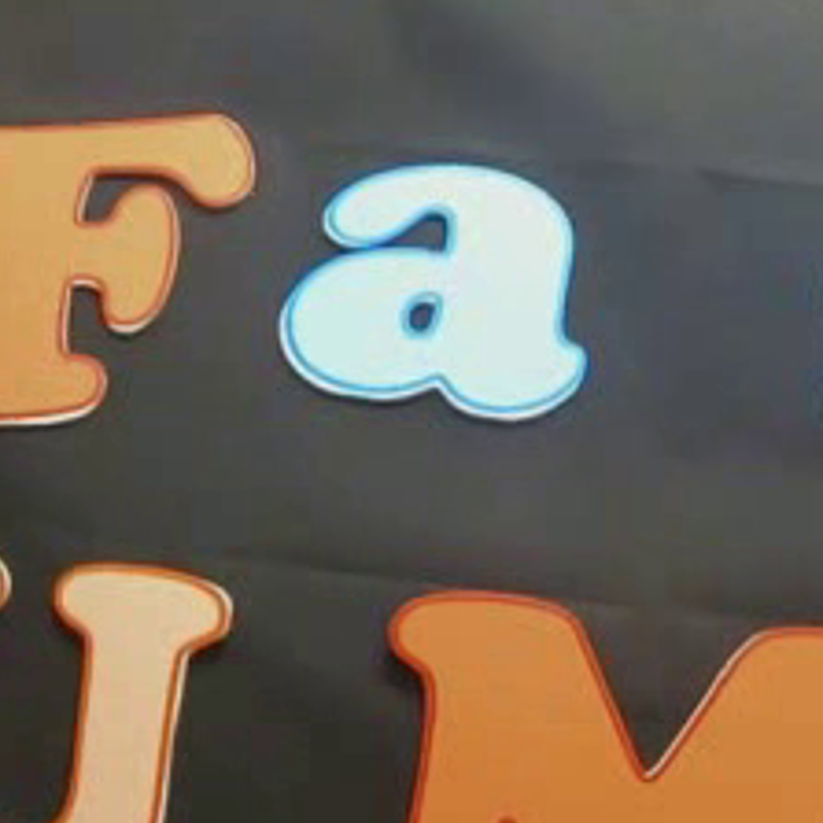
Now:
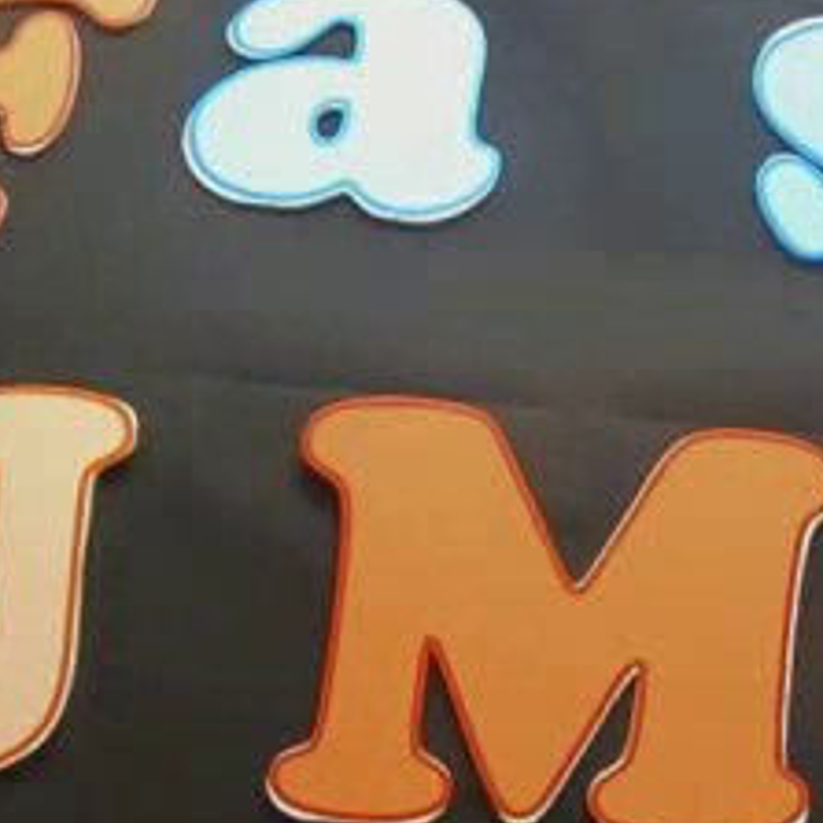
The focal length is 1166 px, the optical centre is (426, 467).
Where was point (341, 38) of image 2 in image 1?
[433, 230]
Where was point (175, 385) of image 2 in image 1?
[268, 571]
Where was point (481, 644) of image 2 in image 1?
out of view
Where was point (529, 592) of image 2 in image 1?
[603, 778]
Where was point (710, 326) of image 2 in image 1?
[784, 526]
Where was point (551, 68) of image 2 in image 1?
[636, 265]
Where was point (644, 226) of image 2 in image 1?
[722, 427]
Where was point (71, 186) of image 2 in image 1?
[170, 367]
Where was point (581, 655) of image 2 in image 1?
out of view
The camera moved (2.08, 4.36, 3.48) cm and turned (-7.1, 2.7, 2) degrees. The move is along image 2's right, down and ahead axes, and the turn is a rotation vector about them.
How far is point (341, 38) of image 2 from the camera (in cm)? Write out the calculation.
In image 1: (433, 230)
Lens distortion: too large to triangulate
Depth by eye ~ 78.8 cm
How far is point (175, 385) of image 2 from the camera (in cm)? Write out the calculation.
In image 1: (268, 571)
Lens distortion: too large to triangulate
Depth by eye ~ 72.1 cm
